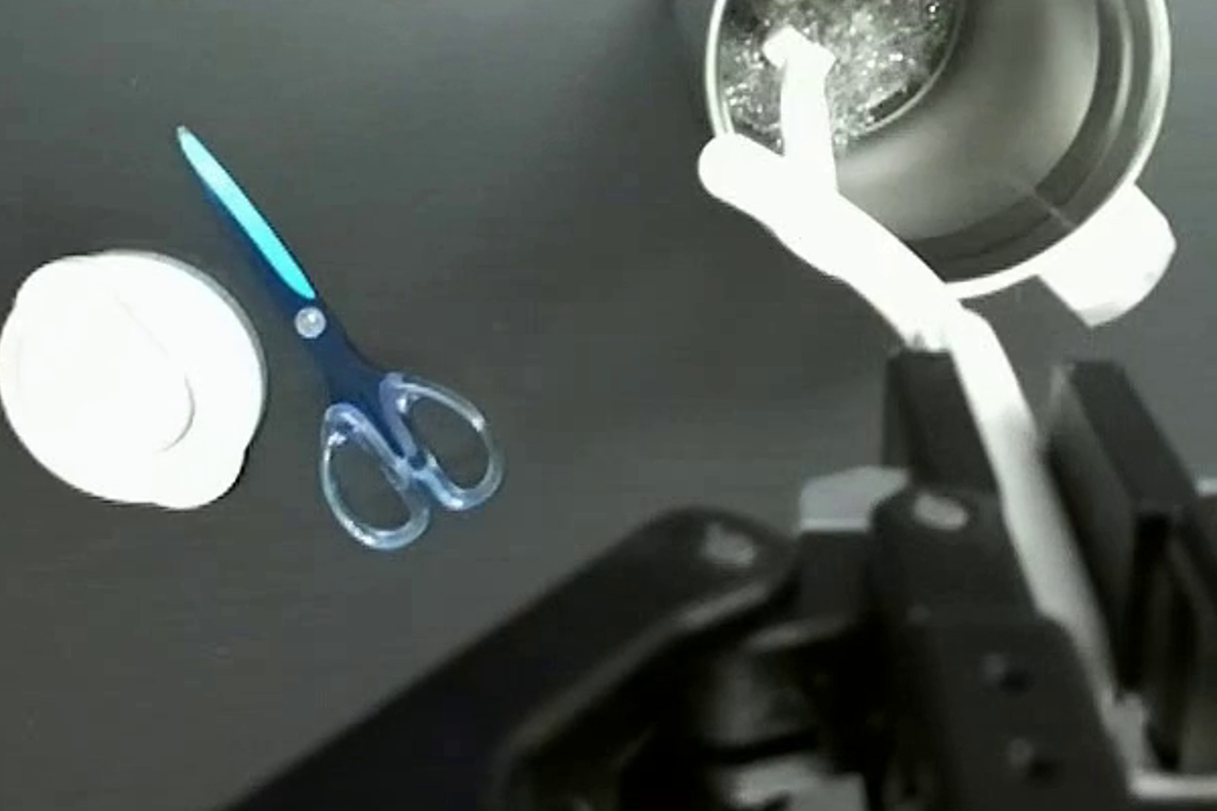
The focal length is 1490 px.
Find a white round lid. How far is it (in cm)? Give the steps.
Position in the image: (128, 343)
Edges: (115, 499), (145, 253)
Apparent size = √((145 − 115)² + (499 − 253)²) = 248 px
Actual size ≈ 8.7 cm
Distance from the camera = focal length × actual size ÷ apparent size = 1490 × 8.7 ÷ 248 = 52.3 cm
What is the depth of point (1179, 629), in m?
0.129
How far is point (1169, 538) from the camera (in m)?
0.131
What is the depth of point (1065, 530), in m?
0.156
